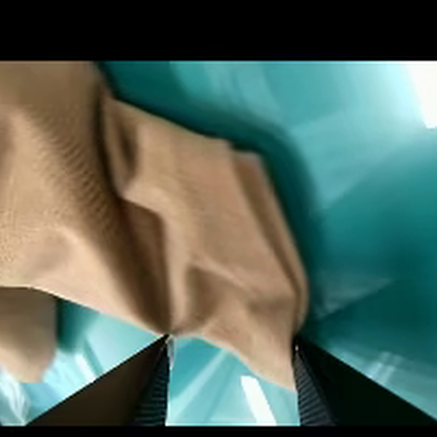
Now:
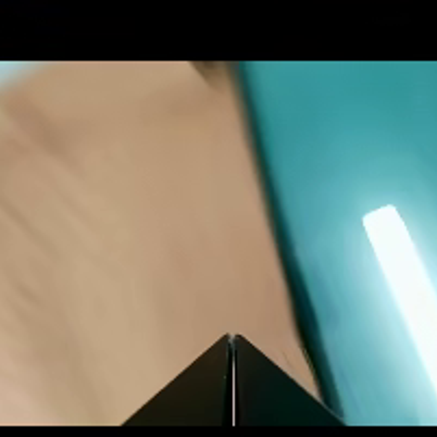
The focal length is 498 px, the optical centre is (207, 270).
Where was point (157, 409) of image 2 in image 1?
on the gripper
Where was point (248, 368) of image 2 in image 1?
on the gripper
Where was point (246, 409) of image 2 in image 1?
on the gripper
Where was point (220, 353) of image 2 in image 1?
on the gripper
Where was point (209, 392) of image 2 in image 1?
on the gripper
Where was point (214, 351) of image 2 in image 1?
on the gripper
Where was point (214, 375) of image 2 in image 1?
on the gripper
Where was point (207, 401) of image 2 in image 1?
on the gripper
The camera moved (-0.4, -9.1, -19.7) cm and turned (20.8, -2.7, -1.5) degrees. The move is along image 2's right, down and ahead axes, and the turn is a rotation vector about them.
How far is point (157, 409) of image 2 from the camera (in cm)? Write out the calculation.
Same point in image 1: it moves with the camera, so can't triangulate
Estimated depth ≈ 11.1 cm
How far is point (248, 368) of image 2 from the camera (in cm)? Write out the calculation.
Same point in image 1: it moves with the camera, so can't triangulate
Estimated depth ≈ 13.5 cm
